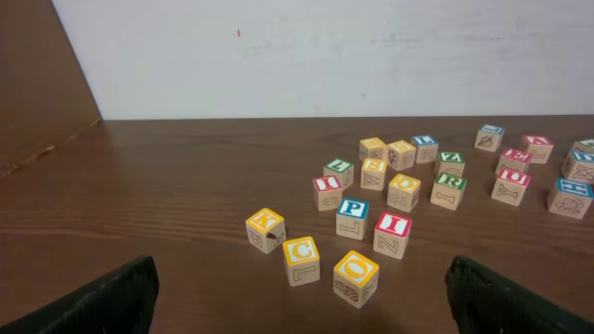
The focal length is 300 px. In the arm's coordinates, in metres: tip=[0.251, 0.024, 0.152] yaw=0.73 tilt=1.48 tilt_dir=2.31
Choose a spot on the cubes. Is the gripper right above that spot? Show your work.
Cubes: at (303, 263)
Where the gripper would land: below the image
Gap right in the image ≈ -0.002 m
Gap up in the image ≈ 0.120 m
Image right, in the arm's axes = (cos(yaw), sin(yaw)) = (cos(0.73), sin(0.73)) = (0.745, 0.667)
Image up, in the arm's axes = (-sin(yaw), cos(yaw)) = (-0.667, 0.745)
Move = gap right * image right + gap up * image up = -0.002 * (0.745, 0.667) + 0.120 * (-0.667, 0.745) = (-0.082, 0.088) m
Target = tip + move = (0.251, 0.024) + (-0.082, 0.088) = (0.169, 0.112) m
Distance to move = sqrt((-0.082)^2 + 0.088^2) = 0.120 m
Lined up (within 0.02 m)? 0.120 >= 0.02, so no
